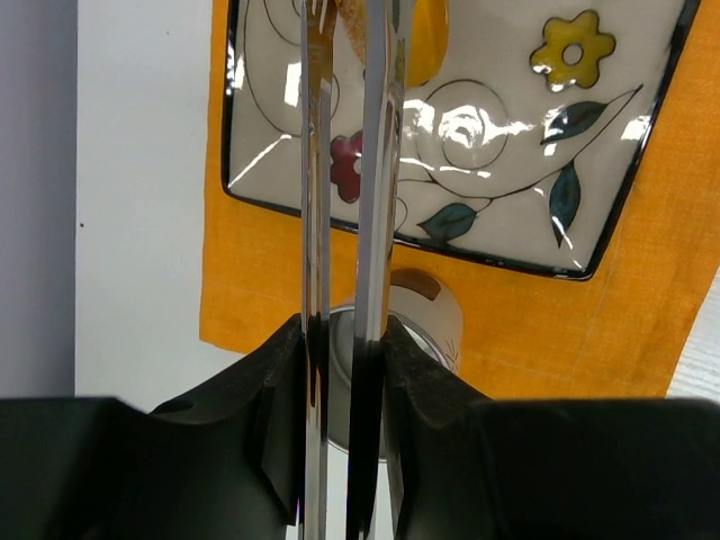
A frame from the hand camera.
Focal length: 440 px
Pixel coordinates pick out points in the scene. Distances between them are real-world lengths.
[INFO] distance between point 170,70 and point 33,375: 289 mm
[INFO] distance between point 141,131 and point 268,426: 278 mm
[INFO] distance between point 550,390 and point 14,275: 387 mm
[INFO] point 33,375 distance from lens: 376 mm
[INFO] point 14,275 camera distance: 333 mm
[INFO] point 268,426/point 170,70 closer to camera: point 268,426
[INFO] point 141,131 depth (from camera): 293 mm
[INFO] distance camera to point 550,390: 244 mm
